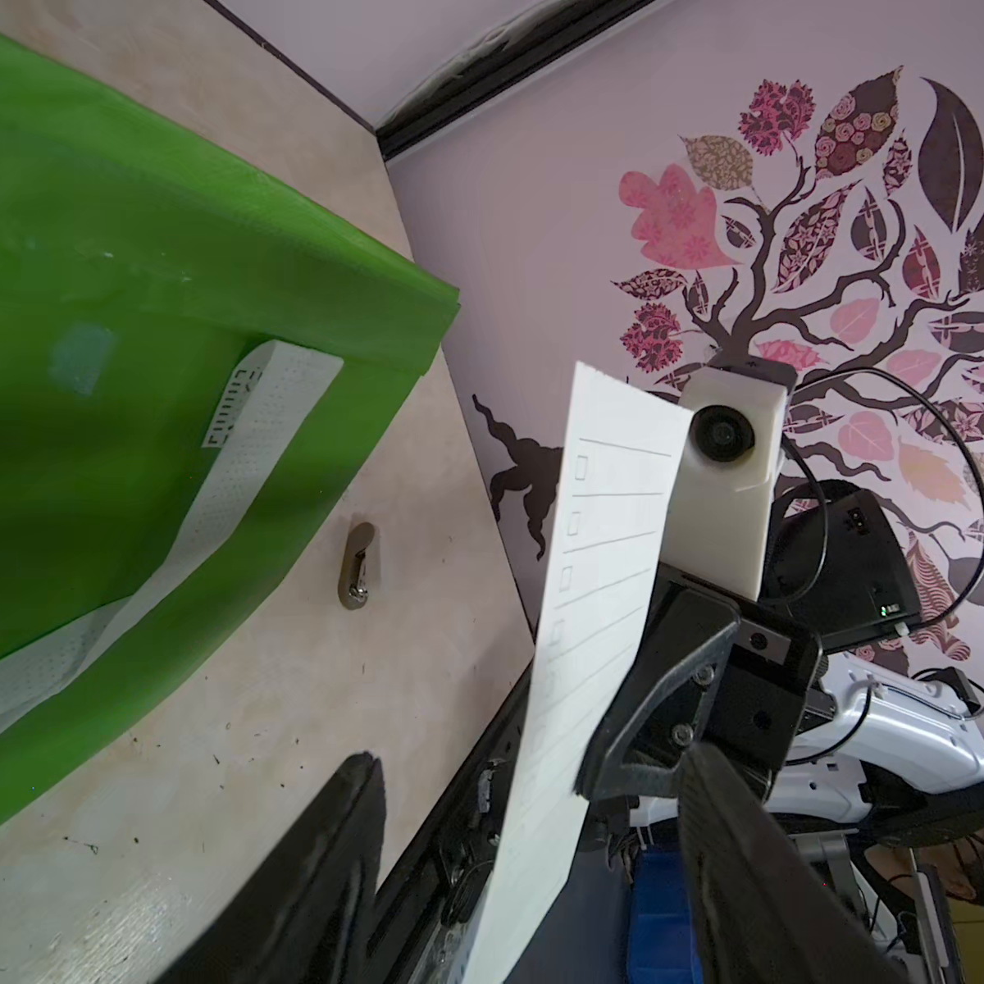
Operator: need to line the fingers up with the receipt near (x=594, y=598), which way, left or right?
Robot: Right
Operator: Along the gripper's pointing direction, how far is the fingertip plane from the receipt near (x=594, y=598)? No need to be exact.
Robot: ~3 centimeters
